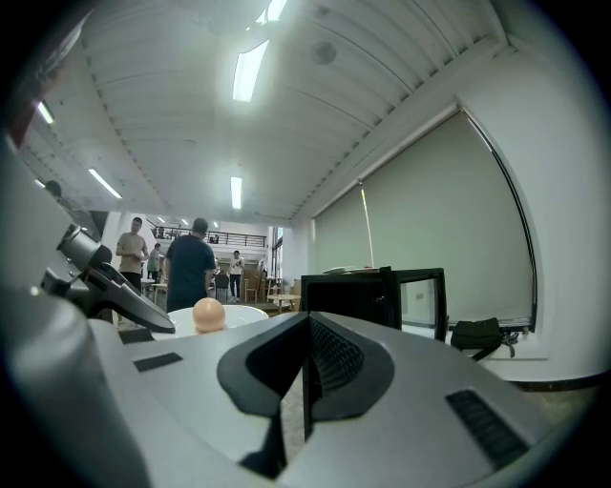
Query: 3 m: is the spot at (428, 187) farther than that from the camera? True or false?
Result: False.
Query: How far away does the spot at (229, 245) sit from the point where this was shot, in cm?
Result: 441.7 cm.
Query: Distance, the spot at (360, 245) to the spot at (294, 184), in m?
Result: 1.750 m.
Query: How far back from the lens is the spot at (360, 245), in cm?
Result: 214.5 cm.
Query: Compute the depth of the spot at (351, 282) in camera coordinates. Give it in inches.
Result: 20.9 in.
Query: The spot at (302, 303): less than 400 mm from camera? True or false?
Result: False.
